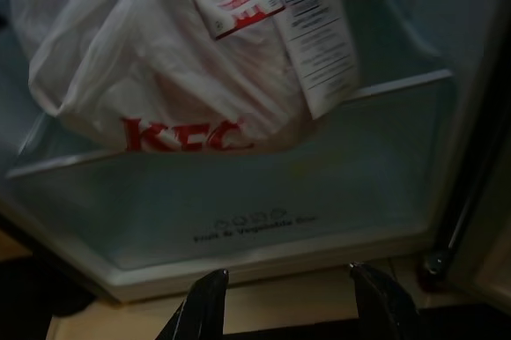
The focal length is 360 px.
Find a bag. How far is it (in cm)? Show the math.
Location: (180, 88)
Opposite edges: (29, 76), (295, 76)
Span in pixels = 295 - 29 = 266 px
Real span: about 17.5 cm
Distance from the camera = focal length * real span / span in pixels = 360 * 17.5 / 266 = 23.7 cm
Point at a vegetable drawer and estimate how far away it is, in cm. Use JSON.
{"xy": [285, 212], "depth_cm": 45.7}
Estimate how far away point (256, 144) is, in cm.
26.4
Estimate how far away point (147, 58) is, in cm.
23.8
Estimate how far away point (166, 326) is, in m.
0.076
